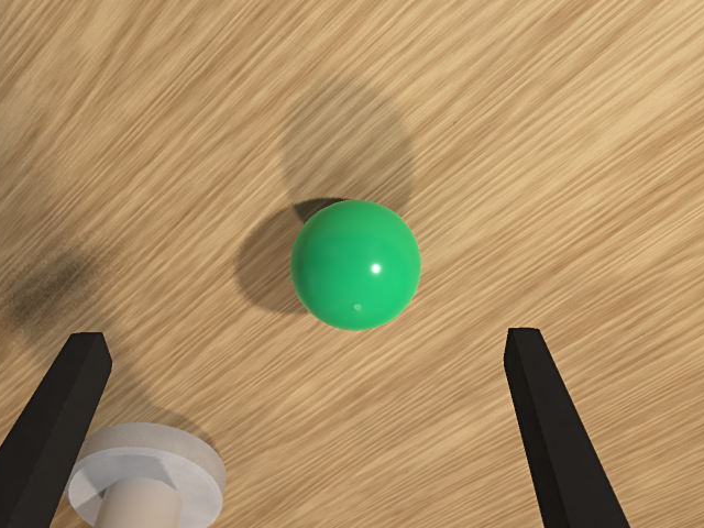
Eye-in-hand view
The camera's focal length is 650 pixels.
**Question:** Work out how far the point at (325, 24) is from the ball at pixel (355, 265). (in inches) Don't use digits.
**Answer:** four inches

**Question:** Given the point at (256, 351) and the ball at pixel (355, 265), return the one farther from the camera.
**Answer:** the point at (256, 351)

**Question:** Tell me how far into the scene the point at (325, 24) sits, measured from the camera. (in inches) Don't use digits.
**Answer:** nine inches

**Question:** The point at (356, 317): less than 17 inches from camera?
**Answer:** yes

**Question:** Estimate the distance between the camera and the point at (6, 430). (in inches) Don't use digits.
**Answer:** fourteen inches

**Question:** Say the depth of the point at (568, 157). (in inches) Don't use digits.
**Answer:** eleven inches

